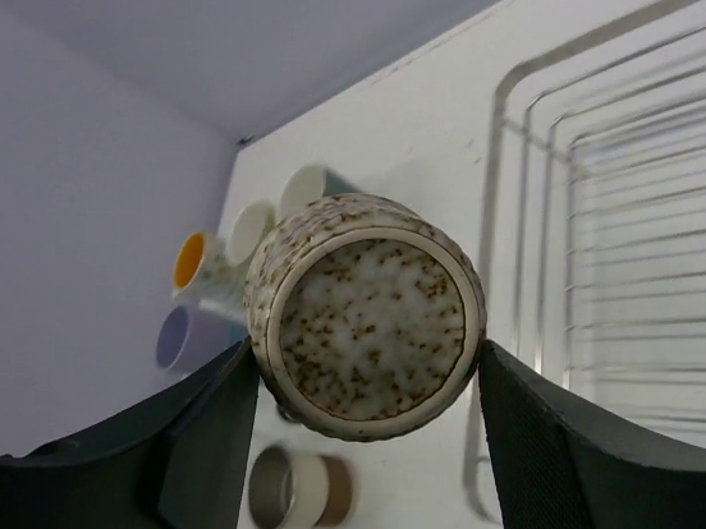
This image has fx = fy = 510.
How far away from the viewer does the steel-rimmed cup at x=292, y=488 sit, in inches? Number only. 17.3
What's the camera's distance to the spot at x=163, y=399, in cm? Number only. 9.2
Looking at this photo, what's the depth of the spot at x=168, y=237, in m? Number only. 0.906
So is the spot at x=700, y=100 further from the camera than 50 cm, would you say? no
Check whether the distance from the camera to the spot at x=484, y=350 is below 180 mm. yes
